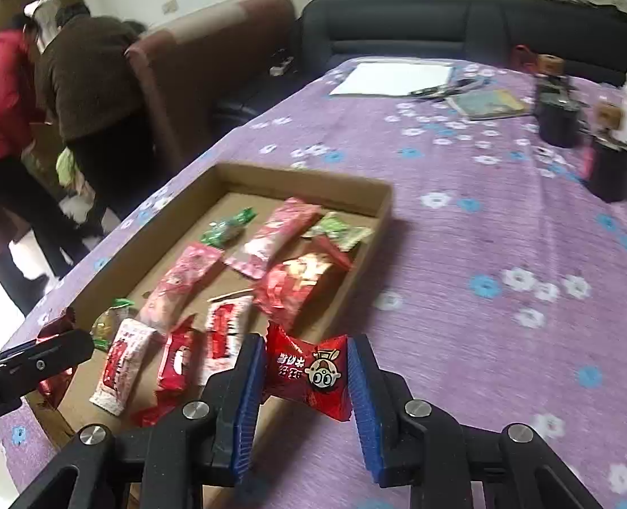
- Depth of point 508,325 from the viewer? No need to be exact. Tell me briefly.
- Point 508,325 sits about 20 centimetres away.
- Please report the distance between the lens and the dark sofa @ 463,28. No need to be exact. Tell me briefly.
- About 106 centimetres.
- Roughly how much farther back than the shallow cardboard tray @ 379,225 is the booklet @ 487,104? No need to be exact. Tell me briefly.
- Roughly 18 centimetres.
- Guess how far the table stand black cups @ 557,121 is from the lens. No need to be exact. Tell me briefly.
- Somewhere near 31 centimetres.
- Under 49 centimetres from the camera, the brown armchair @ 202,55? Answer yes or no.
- No
